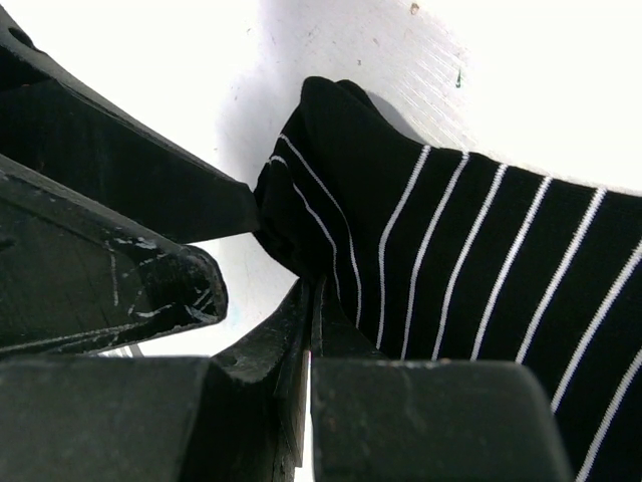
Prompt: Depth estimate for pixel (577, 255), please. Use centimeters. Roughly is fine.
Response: 9 centimeters

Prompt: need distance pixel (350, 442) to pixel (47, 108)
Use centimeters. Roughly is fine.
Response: 12 centimeters

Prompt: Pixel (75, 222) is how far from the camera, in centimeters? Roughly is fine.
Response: 7 centimeters

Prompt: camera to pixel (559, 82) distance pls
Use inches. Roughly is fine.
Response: 4 inches

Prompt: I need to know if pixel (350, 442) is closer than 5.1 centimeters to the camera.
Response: yes

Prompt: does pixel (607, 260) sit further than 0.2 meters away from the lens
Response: no

